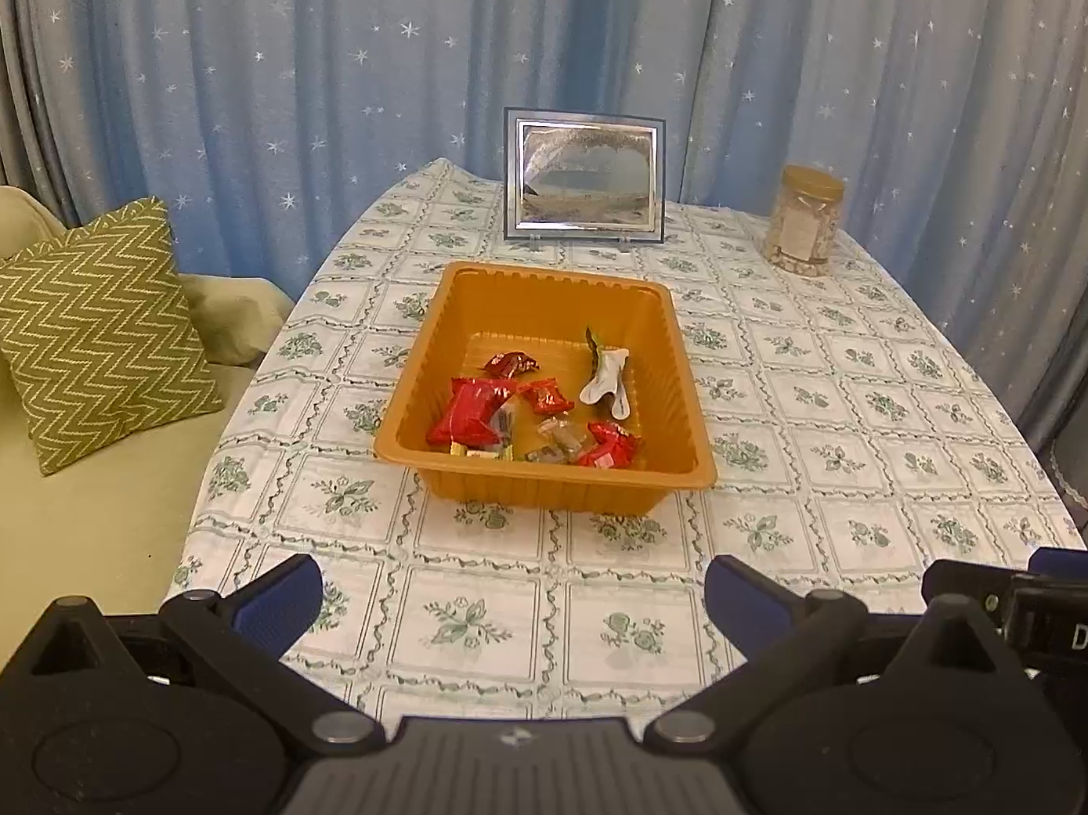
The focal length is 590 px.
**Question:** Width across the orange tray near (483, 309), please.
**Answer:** Around 21.3 centimeters

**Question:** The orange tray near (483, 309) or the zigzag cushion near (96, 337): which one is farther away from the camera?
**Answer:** The zigzag cushion

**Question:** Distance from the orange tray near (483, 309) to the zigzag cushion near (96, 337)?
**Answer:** Around 70.4 centimeters

